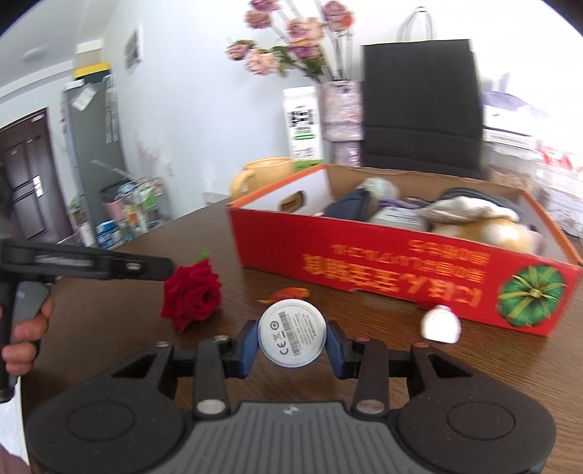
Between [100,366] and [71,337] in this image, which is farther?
[71,337]

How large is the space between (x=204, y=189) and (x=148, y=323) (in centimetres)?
122.7

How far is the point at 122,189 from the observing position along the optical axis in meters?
1.700

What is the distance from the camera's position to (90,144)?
1.867 m

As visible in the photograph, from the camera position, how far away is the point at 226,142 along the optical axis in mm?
1044

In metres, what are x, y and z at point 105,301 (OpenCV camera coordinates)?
(-0.223, 0.046, 0.267)

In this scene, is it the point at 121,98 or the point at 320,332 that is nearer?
the point at 320,332

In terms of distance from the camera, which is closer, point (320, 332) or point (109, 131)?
point (320, 332)

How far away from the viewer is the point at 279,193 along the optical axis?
0.332 meters

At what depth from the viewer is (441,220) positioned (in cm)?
22.2

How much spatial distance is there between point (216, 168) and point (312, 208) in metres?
0.937

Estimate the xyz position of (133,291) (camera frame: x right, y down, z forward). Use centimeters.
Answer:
(-18.7, 3.3, 28.0)

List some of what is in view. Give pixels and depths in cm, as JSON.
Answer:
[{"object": "small white cap", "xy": [440, 323], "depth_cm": 17.3}, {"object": "white round disc", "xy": [290, 331], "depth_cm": 12.5}, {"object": "red rose", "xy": [193, 292], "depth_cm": 21.3}, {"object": "red box", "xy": [383, 270], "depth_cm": 20.7}, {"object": "worktop", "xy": [388, 323], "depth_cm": 19.9}]

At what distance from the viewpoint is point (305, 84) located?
2.237ft

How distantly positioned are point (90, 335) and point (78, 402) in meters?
0.235

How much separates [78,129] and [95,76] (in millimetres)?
592

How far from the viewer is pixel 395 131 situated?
1.590 feet

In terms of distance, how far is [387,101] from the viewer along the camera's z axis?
467 millimetres
